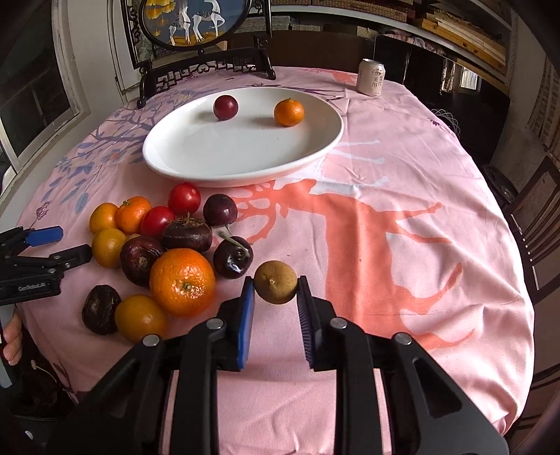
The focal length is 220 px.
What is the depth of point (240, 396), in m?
0.097
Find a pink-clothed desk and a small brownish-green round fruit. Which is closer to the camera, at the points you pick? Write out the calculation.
Pink-clothed desk: at (402, 195), depth ≈ 19.7 cm
Small brownish-green round fruit: at (275, 286), depth ≈ 10.8 cm
Depths: 10.8 < 19.7
Answer: small brownish-green round fruit
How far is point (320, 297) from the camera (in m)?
0.142
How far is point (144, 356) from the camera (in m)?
0.053
